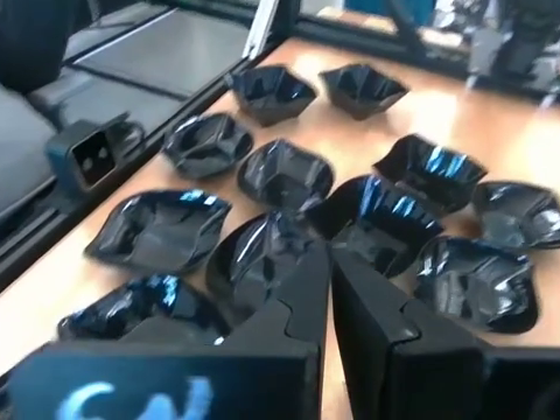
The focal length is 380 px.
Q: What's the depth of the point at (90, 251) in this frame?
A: approximately 27.2 centimeters
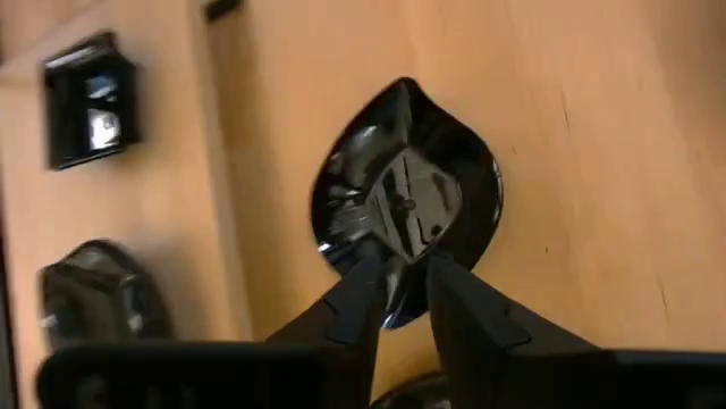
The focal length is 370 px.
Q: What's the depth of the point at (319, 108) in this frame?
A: approximately 20.0 centimeters
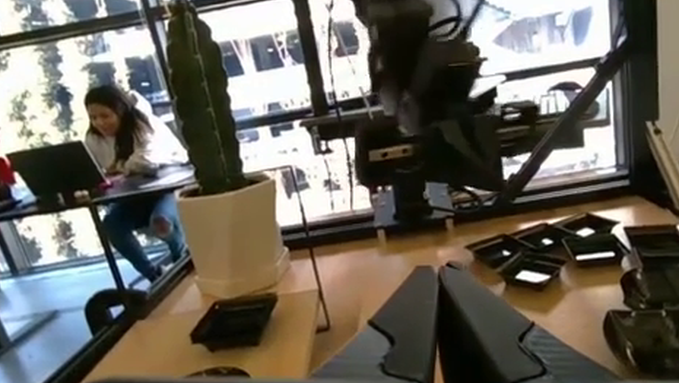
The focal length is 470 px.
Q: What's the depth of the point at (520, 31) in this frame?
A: approximately 314.8 centimeters
